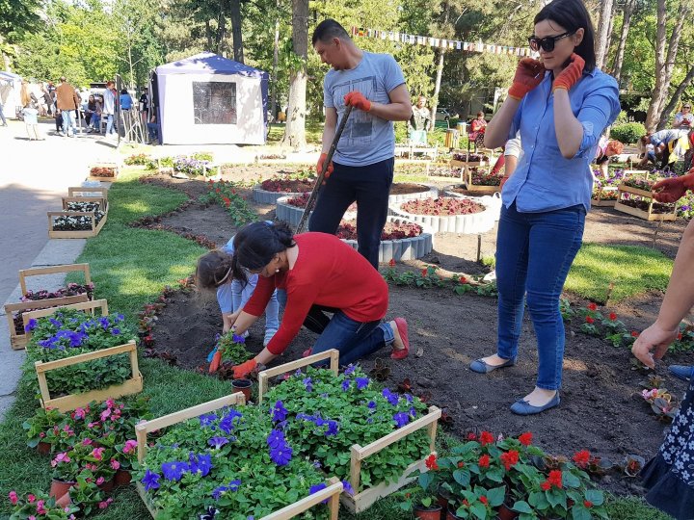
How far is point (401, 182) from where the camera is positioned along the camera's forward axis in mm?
10922

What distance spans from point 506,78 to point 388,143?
30.5 meters

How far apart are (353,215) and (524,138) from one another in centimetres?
508

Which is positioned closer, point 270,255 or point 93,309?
point 270,255

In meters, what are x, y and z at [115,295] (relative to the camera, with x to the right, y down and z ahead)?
(-1.98, 0.30, 4.52)

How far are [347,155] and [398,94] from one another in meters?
0.55

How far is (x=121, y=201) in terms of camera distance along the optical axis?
8594 millimetres

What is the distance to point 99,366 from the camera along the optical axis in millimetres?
2920

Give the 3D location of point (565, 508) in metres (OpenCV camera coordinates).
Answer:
(0.77, 0.88, 1.87)

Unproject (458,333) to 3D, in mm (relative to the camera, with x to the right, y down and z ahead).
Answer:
(854, 566, 4047)

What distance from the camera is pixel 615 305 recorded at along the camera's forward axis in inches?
193

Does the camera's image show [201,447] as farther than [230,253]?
No

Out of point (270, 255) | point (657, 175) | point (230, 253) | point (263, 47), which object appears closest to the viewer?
point (270, 255)

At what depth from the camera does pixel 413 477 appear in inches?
91.9

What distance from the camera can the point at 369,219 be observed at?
12.7ft

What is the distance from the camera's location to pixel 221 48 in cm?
3797

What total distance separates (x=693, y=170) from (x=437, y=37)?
31237mm

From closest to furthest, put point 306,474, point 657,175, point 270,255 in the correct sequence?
point 306,474 < point 270,255 < point 657,175

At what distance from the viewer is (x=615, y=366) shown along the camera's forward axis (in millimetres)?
3615

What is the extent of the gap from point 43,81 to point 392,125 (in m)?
36.7

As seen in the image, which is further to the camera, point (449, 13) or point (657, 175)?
point (449, 13)

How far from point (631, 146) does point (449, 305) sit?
24604mm

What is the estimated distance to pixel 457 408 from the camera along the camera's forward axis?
119 inches
